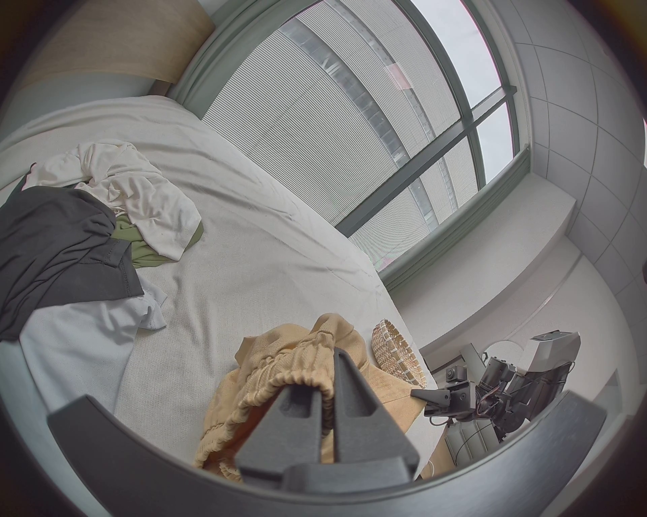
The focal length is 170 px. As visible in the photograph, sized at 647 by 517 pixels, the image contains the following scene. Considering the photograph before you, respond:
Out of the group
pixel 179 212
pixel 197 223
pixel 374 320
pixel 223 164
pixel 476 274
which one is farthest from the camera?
pixel 476 274

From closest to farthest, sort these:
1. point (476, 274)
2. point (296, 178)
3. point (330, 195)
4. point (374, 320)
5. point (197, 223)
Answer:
point (197, 223) → point (374, 320) → point (296, 178) → point (330, 195) → point (476, 274)

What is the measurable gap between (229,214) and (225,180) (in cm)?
19.4

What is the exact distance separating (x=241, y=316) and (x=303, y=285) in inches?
9.08

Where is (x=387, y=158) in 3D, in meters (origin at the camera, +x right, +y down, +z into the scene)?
(0.513, -0.804, 1.230)

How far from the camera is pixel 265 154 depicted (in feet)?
3.322

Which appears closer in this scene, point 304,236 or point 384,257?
point 304,236

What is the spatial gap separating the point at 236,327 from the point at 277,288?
0.153 meters

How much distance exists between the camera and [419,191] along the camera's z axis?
54.47 inches

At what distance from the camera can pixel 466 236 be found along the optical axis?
1694 millimetres

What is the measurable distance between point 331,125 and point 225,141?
68.0 cm

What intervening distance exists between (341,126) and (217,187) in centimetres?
99.2

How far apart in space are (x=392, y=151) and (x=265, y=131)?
3.130ft

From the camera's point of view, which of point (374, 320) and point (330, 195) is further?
point (330, 195)

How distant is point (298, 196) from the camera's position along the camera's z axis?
1286mm

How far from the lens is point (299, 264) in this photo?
1.798ft

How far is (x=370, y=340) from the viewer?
563 millimetres

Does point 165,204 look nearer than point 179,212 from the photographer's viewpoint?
Yes

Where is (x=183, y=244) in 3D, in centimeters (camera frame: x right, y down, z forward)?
(-25.0, -2.5, 26.2)

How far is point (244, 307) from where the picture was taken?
0.298 metres

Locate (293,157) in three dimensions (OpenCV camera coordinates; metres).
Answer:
(-0.198, -0.690, 1.079)

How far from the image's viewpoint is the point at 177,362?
158mm

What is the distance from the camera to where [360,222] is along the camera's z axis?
145.0cm
